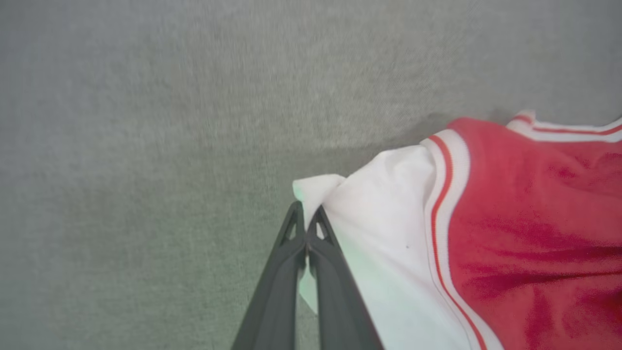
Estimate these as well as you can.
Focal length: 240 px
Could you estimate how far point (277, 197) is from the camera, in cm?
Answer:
14.8cm
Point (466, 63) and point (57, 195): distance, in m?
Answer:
0.287m
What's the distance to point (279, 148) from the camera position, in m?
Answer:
0.152m
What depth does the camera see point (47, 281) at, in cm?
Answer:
13.2cm
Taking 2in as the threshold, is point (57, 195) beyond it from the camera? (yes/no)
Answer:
Yes
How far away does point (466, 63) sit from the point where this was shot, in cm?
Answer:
17.0cm
